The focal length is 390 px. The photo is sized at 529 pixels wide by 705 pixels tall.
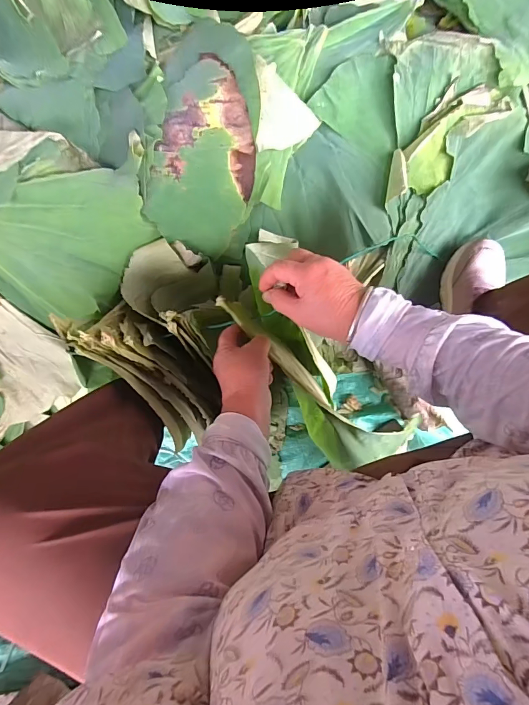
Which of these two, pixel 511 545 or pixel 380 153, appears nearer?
pixel 511 545

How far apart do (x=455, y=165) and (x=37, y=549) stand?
0.713m

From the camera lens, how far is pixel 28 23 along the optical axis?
24.35 inches

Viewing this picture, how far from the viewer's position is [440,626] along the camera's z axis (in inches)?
5.99

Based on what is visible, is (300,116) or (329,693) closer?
(329,693)

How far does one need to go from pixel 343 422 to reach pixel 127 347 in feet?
0.942

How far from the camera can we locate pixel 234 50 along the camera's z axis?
578mm

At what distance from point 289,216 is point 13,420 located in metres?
0.571

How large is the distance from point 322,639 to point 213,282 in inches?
21.26

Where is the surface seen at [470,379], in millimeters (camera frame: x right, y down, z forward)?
(156, 20, 295)

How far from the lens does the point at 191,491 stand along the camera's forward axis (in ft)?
1.026

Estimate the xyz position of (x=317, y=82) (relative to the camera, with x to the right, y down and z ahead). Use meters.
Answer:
(0.079, -0.405, 0.586)

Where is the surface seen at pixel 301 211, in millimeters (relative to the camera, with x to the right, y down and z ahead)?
(58, -219, 608)

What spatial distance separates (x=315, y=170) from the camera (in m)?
0.595

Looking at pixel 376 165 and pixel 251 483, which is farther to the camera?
pixel 376 165

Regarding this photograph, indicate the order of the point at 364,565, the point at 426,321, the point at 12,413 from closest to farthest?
the point at 364,565 → the point at 426,321 → the point at 12,413

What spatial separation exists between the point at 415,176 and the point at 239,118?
28.4cm

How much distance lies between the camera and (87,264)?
0.589m

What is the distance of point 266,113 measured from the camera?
22.53 inches

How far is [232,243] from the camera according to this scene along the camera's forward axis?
0.617m

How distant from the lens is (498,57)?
23.45 inches

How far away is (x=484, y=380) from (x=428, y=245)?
0.423m

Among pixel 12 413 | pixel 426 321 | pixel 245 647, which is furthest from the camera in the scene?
pixel 12 413
